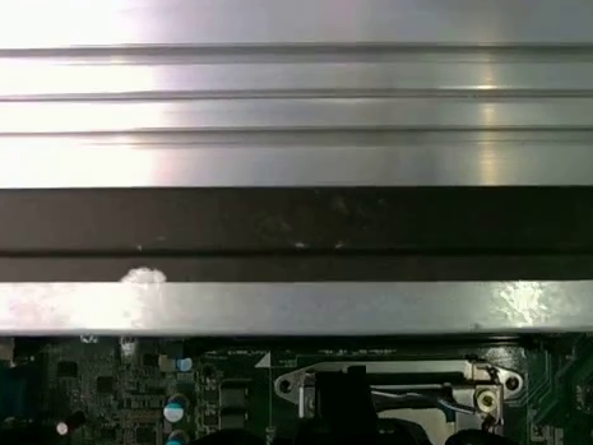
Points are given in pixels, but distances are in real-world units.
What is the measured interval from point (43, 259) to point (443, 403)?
0.182 m

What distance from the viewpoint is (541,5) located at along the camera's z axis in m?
0.232

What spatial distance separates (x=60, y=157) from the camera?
0.246m

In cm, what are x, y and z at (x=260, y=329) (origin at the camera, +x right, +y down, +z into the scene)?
(-0.4, 1.3, 6.4)

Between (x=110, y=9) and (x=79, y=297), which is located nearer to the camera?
(x=79, y=297)

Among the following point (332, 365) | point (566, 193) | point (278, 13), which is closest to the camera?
point (566, 193)

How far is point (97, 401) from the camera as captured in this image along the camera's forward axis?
214 mm

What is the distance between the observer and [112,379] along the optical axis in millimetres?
214

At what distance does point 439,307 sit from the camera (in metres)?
0.063

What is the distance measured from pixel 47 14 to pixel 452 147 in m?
0.203

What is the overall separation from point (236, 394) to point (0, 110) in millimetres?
174

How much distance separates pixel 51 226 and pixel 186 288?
18 mm

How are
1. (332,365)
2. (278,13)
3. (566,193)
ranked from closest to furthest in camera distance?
1. (566,193)
2. (332,365)
3. (278,13)

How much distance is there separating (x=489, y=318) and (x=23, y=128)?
0.245m

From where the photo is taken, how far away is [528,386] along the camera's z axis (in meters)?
0.211

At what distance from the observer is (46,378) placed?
21.4 centimetres

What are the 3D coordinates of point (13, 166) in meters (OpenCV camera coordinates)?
(-0.136, -0.027, 0.245)

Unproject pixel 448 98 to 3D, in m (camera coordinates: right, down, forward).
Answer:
(0.073, -0.060, 0.239)

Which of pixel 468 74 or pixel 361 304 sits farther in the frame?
pixel 468 74

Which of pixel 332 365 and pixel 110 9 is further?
pixel 110 9

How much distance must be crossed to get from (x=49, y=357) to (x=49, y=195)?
0.585 feet

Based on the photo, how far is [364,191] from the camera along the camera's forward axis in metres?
0.062

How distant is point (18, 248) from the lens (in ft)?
0.207
